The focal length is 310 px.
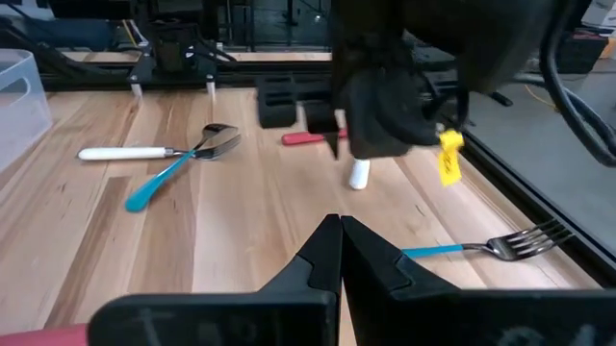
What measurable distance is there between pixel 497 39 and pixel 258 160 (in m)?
0.26

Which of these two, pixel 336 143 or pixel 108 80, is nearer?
pixel 336 143

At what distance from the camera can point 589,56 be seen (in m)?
3.59

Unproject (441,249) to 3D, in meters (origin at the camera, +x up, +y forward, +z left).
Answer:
(-0.065, 0.265, -0.109)

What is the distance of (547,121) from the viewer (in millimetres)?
2611

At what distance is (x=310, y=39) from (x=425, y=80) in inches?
141.40

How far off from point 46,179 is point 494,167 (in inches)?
18.54

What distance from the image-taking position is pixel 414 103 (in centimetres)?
21.3

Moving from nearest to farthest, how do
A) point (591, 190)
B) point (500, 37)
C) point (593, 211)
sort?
1. point (500, 37)
2. point (593, 211)
3. point (591, 190)

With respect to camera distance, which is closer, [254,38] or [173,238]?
[173,238]

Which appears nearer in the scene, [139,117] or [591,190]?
[139,117]

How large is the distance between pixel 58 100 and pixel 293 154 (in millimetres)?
348

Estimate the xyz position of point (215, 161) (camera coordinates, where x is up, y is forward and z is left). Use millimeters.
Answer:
(13, 346, 109)

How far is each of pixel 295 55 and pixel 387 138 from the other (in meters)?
0.51

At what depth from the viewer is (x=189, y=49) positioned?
0.48 m

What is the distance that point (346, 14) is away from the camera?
0.20m

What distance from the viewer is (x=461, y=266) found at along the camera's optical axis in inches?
10.15

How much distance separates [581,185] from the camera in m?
1.92

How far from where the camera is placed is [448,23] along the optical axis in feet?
0.52

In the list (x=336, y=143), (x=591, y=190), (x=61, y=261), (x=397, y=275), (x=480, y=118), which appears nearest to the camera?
(x=397, y=275)

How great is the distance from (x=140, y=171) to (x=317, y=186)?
0.609ft

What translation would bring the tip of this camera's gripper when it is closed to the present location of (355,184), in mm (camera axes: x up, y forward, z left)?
(8, 219, -34)

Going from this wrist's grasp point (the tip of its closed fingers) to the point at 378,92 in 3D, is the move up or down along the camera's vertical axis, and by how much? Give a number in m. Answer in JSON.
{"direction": "up", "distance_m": 0.074}

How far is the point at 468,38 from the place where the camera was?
0.16 meters

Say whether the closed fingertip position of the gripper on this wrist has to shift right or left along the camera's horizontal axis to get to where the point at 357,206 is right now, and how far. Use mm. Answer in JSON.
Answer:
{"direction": "right", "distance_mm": 33}

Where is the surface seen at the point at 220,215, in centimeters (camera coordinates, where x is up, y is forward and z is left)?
(-3.8, 28.3, 8.4)

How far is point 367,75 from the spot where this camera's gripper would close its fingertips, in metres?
0.14
